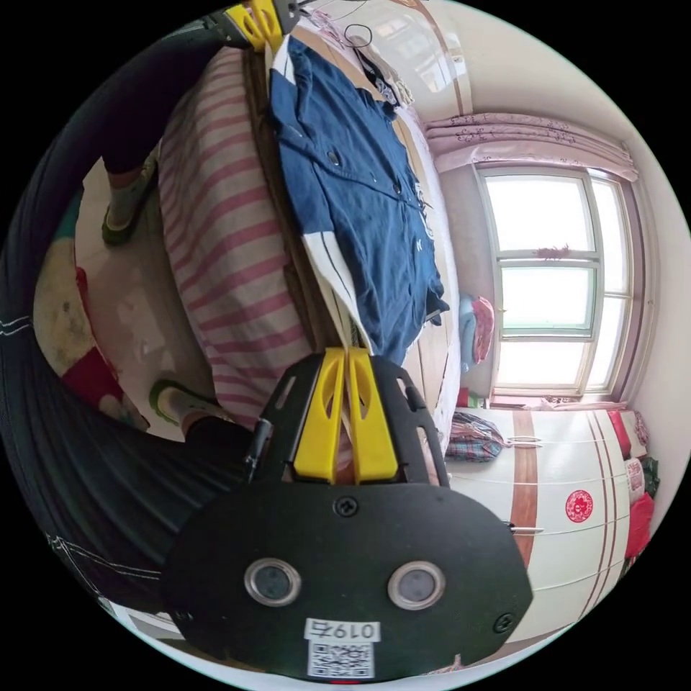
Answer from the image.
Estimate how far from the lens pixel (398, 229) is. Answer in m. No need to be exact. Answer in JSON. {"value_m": 0.4}
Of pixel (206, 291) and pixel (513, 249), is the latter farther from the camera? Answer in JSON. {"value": true}
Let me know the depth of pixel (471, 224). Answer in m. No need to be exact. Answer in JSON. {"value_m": 1.8}
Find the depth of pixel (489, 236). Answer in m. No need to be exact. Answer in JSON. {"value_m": 1.7}
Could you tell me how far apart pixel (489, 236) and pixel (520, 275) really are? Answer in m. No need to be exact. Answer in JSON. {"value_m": 0.7}
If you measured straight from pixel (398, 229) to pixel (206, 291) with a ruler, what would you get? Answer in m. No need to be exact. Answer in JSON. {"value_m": 0.4}
